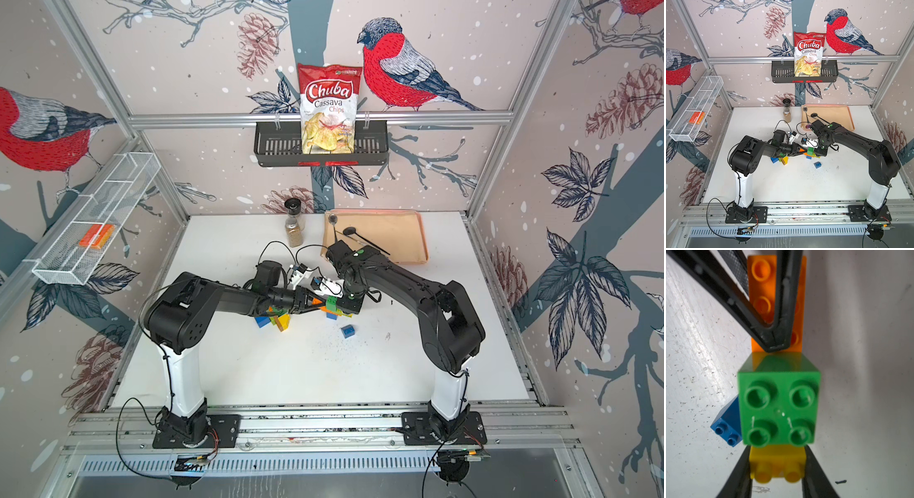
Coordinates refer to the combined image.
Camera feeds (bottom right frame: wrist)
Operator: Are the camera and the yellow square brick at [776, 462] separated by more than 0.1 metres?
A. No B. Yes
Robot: A
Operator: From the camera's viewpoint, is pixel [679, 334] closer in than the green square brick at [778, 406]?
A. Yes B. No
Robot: B
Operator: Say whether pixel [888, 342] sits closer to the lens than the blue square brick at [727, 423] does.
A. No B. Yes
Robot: A
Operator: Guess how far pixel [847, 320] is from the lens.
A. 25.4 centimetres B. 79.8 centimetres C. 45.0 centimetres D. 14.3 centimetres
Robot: D
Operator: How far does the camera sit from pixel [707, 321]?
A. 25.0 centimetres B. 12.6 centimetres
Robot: B
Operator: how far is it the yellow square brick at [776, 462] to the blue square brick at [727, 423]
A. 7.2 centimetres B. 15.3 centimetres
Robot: A
